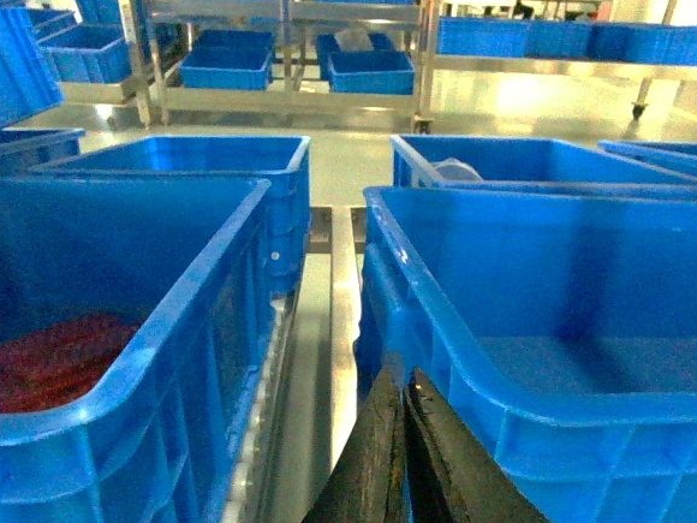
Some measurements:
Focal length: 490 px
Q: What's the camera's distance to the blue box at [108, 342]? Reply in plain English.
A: 45.7cm from the camera.
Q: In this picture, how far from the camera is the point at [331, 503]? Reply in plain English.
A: About 6.7cm from the camera.
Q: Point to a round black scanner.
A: I can't see the round black scanner here.
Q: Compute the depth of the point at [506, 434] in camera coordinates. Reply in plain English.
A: The depth is 15.7cm.
